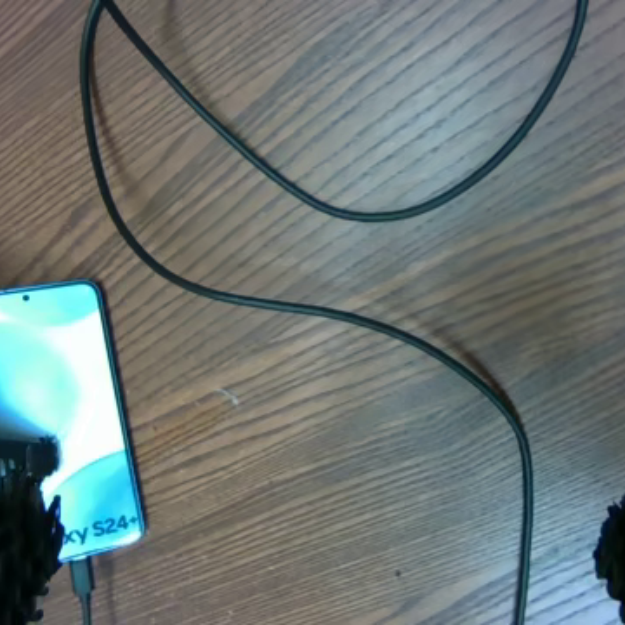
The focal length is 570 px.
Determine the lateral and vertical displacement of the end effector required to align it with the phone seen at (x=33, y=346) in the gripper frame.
18.4 centimetres left, then 8.5 centimetres down

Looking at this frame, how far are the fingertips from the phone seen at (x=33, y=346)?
29.8 centimetres

